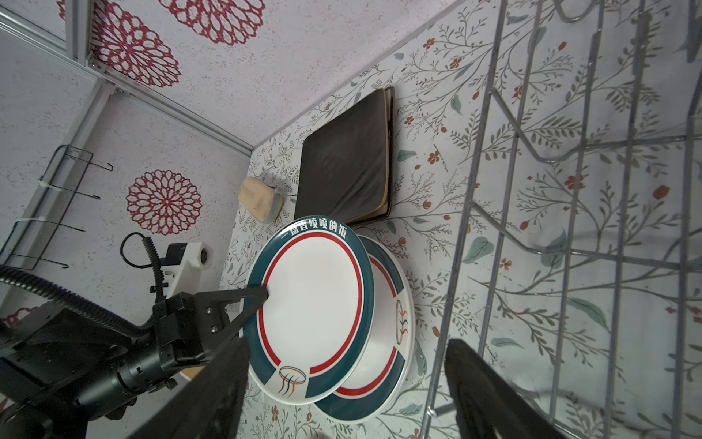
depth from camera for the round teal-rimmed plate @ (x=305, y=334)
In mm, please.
268 millimeters
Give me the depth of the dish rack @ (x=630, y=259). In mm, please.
176 millimeters
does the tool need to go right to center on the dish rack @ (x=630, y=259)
yes
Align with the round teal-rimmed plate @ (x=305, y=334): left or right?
left
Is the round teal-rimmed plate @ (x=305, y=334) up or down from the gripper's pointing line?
down
